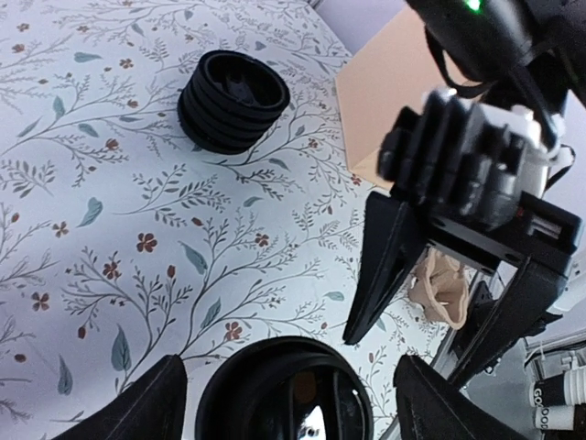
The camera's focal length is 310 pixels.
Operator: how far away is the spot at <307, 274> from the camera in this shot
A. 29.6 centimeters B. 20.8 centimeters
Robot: A.
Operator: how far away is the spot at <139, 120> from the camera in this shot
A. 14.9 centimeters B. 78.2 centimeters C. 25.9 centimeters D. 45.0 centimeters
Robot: C.
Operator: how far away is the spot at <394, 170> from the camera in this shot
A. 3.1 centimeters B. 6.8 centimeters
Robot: B.
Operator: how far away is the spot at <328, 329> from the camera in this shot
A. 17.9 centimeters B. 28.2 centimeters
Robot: B.
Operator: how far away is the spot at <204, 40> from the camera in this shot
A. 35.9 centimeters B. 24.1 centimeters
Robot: A.
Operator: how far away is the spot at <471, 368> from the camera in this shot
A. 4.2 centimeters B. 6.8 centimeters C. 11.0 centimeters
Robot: C.
